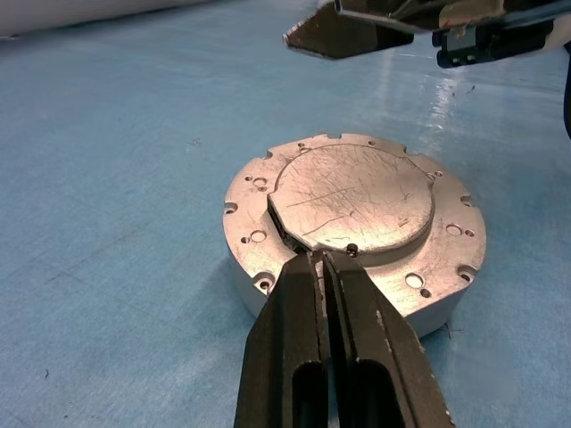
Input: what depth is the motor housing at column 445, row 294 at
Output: 10.2 centimetres
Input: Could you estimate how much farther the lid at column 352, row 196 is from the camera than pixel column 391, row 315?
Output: 5.5 centimetres
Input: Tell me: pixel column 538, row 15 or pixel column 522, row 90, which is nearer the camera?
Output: pixel column 538, row 15
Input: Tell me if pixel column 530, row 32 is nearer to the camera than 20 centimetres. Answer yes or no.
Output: yes
